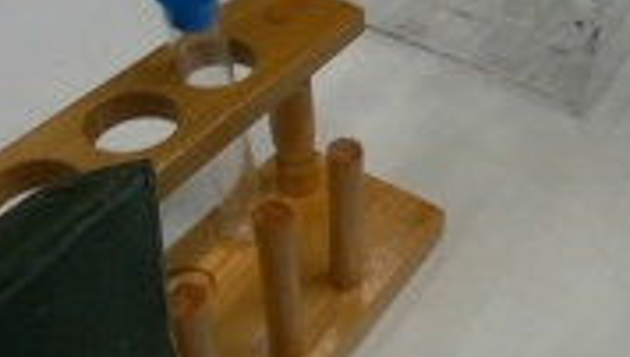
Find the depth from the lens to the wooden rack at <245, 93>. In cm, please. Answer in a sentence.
Looking through the camera, the wooden rack at <245, 93> is about 20.4 centimetres away.

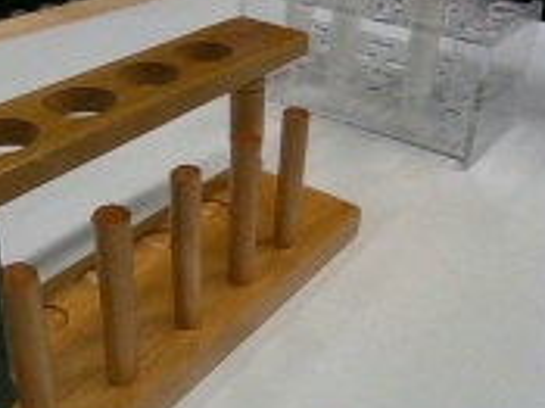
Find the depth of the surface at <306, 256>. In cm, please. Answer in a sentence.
Looking through the camera, the surface at <306, 256> is about 26.5 centimetres away.

